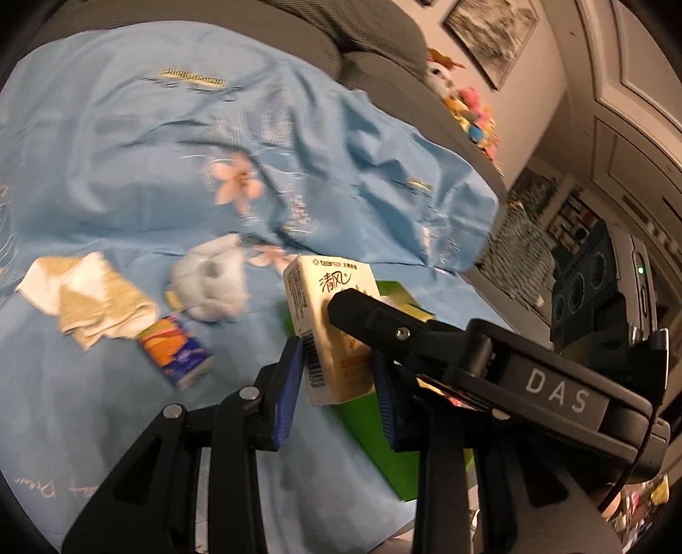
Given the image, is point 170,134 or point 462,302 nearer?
point 170,134

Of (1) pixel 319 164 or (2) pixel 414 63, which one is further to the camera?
(2) pixel 414 63

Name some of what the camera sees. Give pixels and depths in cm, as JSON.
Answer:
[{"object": "light blue plush toy", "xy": [209, 281], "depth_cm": 25.8}]

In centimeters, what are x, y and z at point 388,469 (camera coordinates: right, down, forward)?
(5.0, 20.1, 21.8)

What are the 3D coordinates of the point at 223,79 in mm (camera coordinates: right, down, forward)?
(-183, -308, 286)

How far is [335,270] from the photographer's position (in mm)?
128

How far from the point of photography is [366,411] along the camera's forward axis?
0.788 ft

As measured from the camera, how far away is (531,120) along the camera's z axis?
136.5cm

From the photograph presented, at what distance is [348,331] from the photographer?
0.326ft

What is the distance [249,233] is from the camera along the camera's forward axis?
0.40 metres

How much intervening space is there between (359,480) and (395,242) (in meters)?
0.57

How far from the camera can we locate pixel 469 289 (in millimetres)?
813

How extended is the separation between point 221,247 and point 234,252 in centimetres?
1.8

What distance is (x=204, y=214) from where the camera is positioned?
35.6cm

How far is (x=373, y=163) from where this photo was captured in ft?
1.71

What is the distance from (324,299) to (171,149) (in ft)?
1.14

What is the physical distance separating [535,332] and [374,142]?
1.06m

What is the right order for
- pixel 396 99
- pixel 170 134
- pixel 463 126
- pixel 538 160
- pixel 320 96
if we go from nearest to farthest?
pixel 170 134
pixel 320 96
pixel 396 99
pixel 463 126
pixel 538 160
